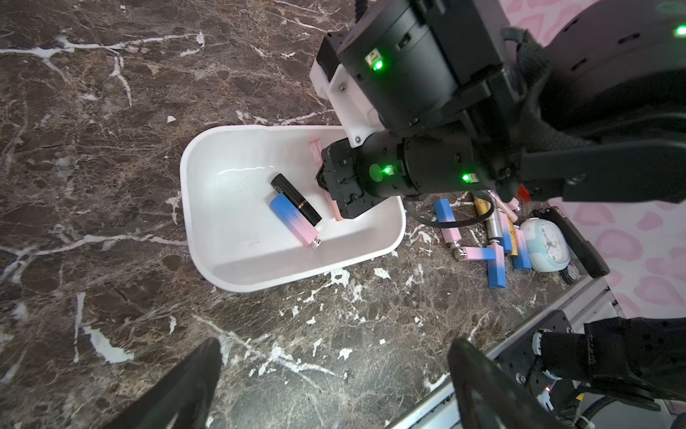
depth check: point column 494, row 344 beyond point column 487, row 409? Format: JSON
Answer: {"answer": true}
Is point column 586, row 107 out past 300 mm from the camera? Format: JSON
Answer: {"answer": false}
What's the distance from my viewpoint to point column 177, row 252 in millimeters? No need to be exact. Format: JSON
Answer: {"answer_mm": 263}
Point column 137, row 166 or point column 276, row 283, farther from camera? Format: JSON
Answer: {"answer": "point column 137, row 166"}
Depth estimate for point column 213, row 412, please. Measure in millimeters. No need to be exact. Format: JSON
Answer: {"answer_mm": 232}
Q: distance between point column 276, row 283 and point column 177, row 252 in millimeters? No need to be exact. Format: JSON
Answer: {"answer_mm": 125}
